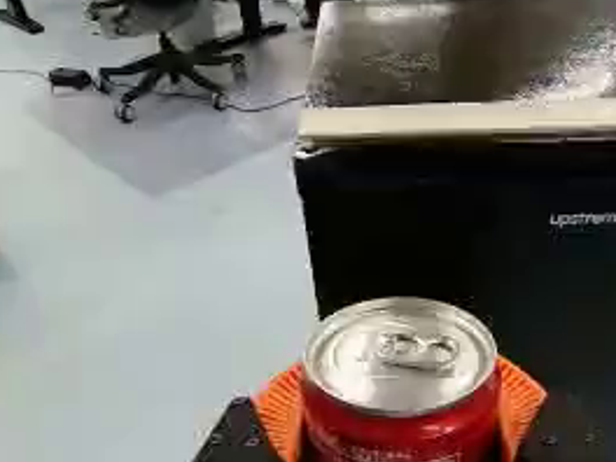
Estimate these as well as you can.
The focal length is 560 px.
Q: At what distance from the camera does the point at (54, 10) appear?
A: 4.053 m
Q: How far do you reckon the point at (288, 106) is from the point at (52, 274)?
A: 1.229 m
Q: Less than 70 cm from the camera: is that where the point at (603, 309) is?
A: yes
